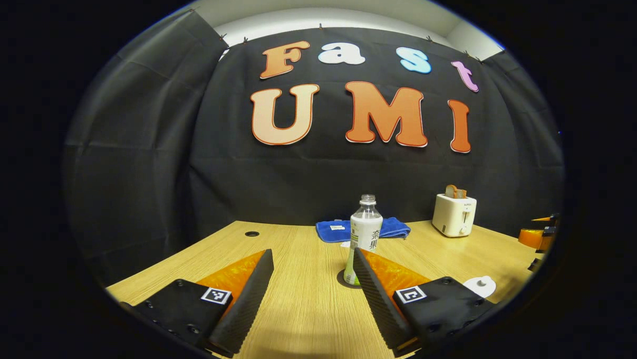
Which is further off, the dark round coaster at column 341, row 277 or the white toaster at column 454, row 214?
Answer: The white toaster.
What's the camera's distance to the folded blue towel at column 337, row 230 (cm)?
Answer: 60.0 centimetres.
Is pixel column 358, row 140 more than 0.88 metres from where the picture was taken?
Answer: No.
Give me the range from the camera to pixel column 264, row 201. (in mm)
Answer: 723 millimetres.
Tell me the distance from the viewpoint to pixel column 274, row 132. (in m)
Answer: 0.689 metres.
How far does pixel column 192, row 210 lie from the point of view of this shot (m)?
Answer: 0.655 metres.
